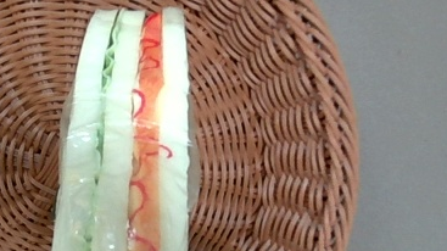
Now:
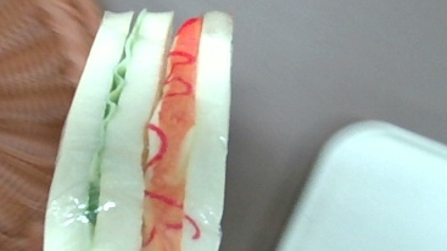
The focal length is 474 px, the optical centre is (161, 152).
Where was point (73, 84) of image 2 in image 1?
[258, 196]
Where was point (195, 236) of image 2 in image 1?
moved
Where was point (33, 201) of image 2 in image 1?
out of view
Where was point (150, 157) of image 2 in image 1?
moved
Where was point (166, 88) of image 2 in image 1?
moved
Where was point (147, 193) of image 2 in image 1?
moved
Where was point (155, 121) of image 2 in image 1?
moved
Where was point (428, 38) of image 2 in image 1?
out of view
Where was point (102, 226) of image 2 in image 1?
moved
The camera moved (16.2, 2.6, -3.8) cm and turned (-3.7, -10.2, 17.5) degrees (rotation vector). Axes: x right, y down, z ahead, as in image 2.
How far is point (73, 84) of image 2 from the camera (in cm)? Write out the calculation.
Match in image 1: (258, 196)
Lens distortion: small
With the camera's turn undone = (258, 196) rotated by (3.7, 10.2, -17.5) degrees = (353, 121)
Disparity in x = 353 − 73 = 280 px
Pixels from centre = 353 − 161 = 192 px
Depth = (focal length × move right − pixels from centre × move ahead) / disparity = (474 × 16.2 − 192 × (-3.8)) / 280 = (7678.8 − (-729.6)) / 280 = 8408.4 / 280 = 30.0 cm
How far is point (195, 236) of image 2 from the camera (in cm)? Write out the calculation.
Match in image 1: it moved, so can't triangulate
Depth by eye ≈ 13.5 cm
